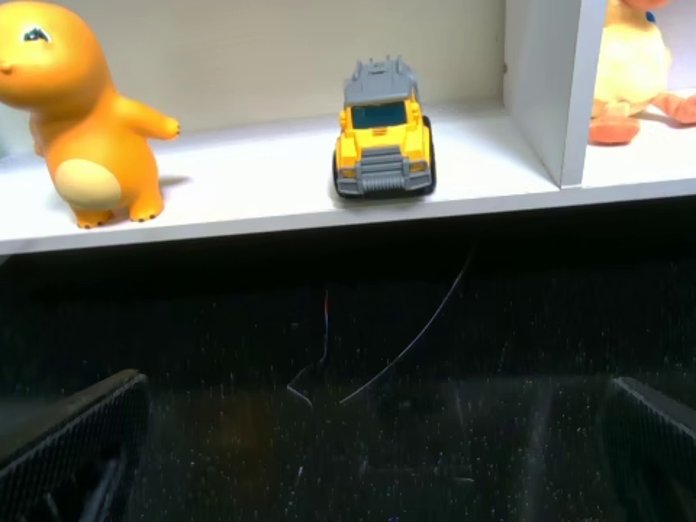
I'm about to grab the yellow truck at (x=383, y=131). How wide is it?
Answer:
Somewhere near 2.2 inches.
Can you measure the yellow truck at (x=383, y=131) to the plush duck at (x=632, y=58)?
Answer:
Around 7.2 inches.
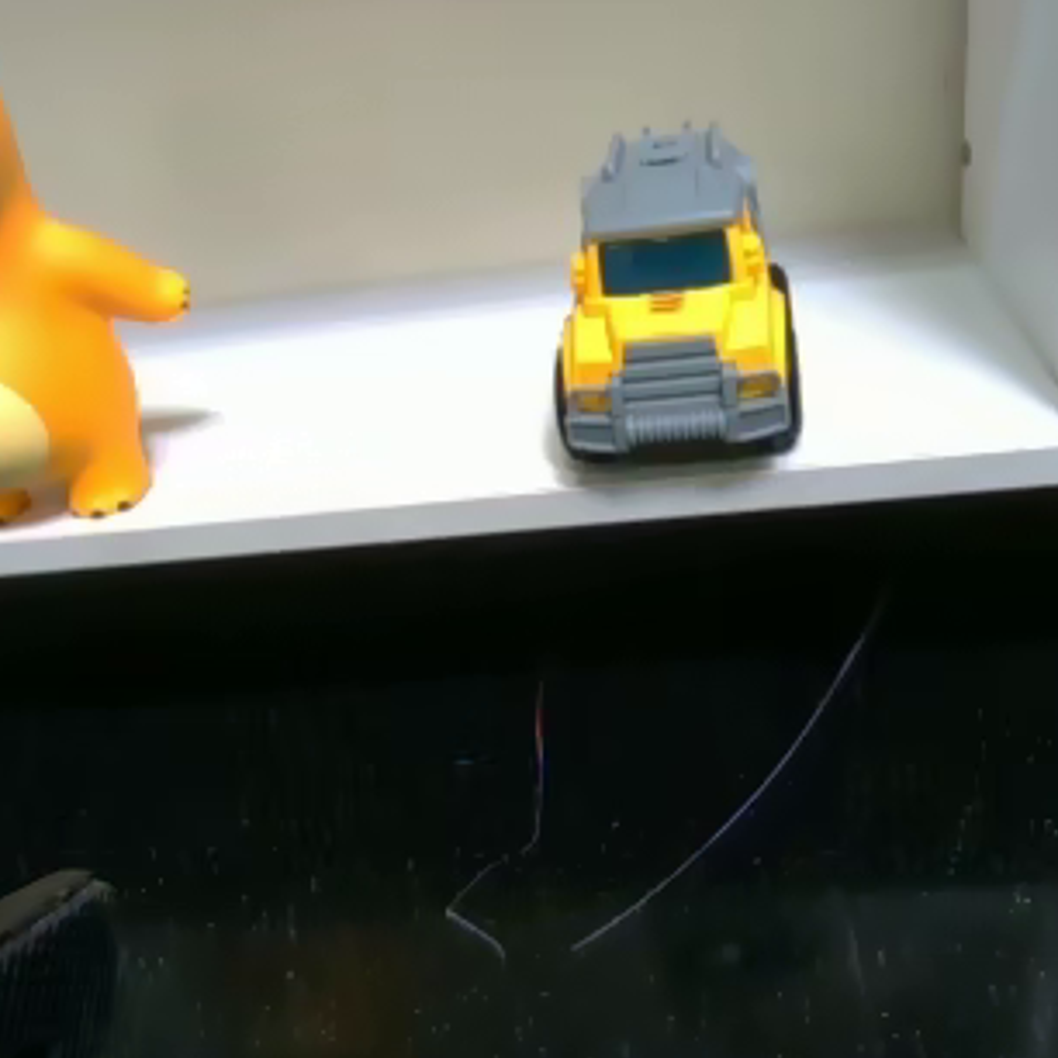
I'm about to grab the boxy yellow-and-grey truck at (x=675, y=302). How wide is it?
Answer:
Somewhere near 2.2 inches.
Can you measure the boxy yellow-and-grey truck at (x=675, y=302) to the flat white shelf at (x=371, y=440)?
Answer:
Around 4.4 inches.
